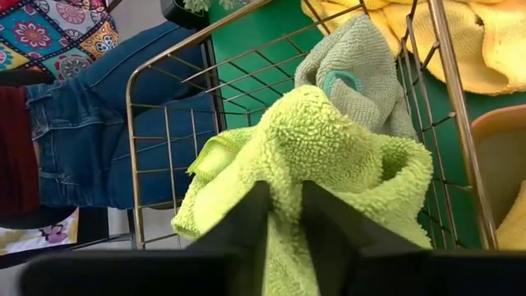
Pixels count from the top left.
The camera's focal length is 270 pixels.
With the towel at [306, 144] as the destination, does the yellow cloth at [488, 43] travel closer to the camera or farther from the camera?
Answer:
closer
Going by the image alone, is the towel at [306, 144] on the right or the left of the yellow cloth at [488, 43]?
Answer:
left
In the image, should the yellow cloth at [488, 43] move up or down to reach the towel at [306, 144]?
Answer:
down
